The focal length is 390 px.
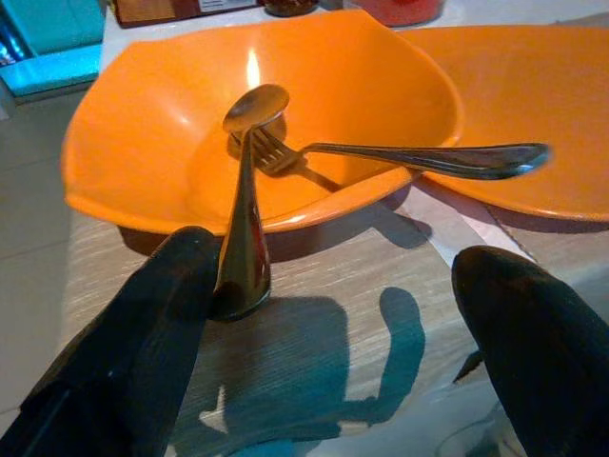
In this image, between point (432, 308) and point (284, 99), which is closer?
point (432, 308)

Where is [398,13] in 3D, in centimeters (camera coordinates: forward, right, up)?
(35.1, 8.2, 19.8)

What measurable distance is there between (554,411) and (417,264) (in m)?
0.112

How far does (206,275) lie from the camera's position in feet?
0.295

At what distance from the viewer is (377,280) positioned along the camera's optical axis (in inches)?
6.76

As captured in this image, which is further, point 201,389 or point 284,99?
point 284,99

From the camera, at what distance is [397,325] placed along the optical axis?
157 millimetres

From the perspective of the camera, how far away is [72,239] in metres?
0.206

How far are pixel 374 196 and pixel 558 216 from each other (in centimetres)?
9.0

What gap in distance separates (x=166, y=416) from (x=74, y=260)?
0.157m

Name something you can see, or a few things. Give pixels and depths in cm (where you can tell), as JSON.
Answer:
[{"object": "spoon", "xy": [245, 219], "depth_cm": 12.3}, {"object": "fork", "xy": [400, 157], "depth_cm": 13.7}, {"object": "orange bowl", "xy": [286, 114]}]

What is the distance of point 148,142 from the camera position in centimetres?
20.2

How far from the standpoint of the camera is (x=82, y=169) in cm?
16.0

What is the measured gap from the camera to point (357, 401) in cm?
16.3

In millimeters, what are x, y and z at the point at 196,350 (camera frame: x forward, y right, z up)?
(86, -25, -27)

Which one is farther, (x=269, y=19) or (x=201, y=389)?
(x=269, y=19)

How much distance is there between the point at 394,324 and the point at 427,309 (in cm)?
1.6

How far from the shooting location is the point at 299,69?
238 mm
